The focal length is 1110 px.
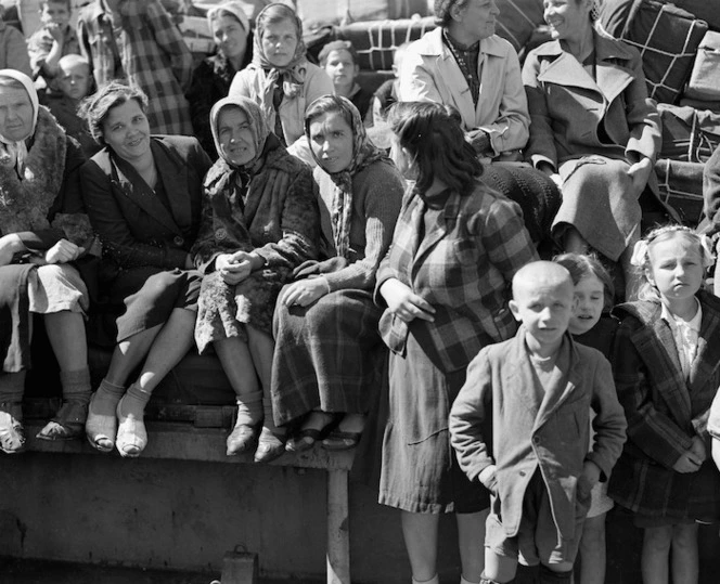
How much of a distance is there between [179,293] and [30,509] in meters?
1.22

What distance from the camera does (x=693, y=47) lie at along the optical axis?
566 centimetres

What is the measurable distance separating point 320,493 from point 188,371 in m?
0.75

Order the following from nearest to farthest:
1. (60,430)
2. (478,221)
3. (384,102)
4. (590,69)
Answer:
1. (478,221)
2. (60,430)
3. (590,69)
4. (384,102)

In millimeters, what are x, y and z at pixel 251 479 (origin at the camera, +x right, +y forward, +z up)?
(-450, 4582, -774)

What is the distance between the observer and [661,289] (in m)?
3.81

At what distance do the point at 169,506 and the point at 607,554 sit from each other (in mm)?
1795

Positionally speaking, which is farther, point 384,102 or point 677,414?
point 384,102

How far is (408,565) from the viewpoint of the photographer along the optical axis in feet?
14.7

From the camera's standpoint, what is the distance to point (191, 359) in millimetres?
4371

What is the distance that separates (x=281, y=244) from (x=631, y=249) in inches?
56.7

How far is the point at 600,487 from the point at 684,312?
67 cm

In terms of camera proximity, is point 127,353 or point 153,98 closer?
point 127,353

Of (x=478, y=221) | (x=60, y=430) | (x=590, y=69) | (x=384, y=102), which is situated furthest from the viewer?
(x=384, y=102)

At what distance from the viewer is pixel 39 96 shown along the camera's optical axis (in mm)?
6473

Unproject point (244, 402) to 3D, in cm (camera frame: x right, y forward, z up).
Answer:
(-44, 423, -42)

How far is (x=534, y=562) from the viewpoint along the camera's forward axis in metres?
3.47

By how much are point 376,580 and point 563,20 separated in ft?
8.56

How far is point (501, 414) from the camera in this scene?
350cm

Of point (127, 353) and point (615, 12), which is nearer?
point (127, 353)

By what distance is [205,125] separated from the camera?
622 cm

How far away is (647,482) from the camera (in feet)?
12.6

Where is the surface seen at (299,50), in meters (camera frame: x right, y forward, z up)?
(-0.30, 5.45, 1.19)
